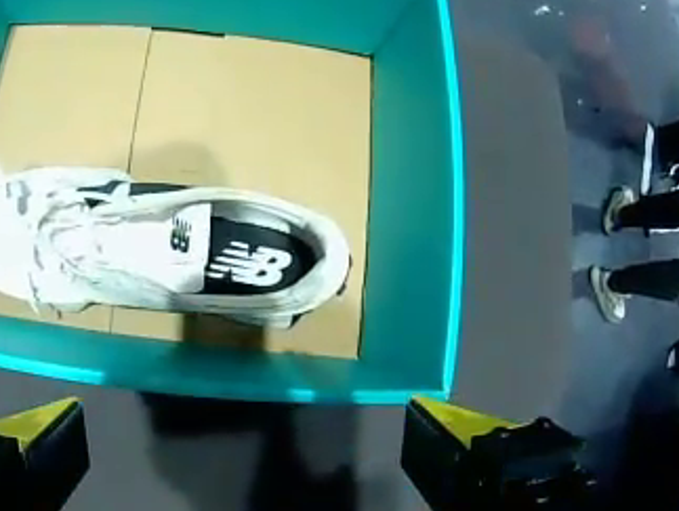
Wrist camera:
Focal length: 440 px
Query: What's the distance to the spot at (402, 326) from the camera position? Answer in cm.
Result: I'd say 32.0 cm.
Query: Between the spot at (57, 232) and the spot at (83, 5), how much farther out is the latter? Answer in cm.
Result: Depth difference is 5.8 cm.
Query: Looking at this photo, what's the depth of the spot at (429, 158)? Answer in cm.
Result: Depth: 30.2 cm.
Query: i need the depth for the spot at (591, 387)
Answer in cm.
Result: The depth is 155.9 cm.
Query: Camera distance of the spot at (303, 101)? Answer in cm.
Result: Depth: 38.6 cm.
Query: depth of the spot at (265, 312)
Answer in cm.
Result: The depth is 27.2 cm.
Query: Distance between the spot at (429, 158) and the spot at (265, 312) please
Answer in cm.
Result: Looks like 15.2 cm.
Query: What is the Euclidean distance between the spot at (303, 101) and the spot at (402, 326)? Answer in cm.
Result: The distance is about 21.5 cm.
